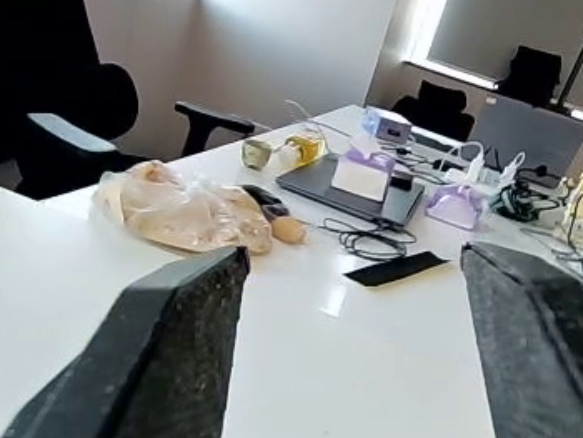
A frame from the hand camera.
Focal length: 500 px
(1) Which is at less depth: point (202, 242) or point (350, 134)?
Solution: point (202, 242)
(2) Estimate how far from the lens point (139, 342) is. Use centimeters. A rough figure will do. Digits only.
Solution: 7
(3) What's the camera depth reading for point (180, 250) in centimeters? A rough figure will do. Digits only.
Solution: 57
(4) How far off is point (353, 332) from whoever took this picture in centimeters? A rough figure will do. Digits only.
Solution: 51
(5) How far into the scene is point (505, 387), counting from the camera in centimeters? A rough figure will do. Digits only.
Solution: 8
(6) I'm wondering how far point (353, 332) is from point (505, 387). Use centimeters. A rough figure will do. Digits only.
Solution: 44
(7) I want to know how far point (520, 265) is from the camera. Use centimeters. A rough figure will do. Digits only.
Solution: 8
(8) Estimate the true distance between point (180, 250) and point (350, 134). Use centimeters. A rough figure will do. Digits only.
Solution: 96
